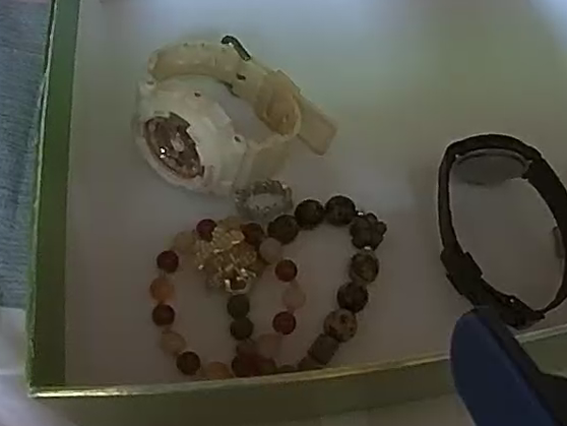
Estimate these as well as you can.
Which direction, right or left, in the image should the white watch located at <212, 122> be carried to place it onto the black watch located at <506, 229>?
Right
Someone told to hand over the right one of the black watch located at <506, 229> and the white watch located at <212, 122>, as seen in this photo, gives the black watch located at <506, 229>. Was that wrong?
No
